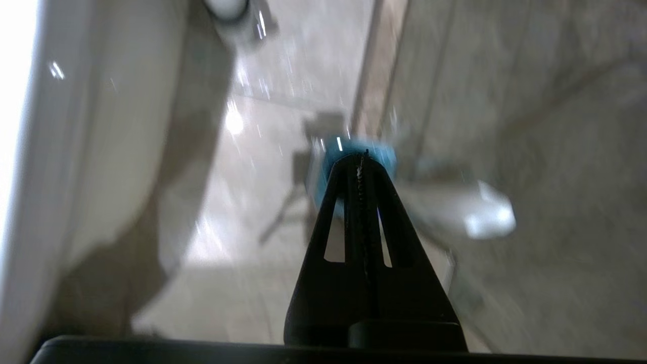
What's the depth of point (157, 135) in this frame? No need to be exact. The depth is 54 centimetres.
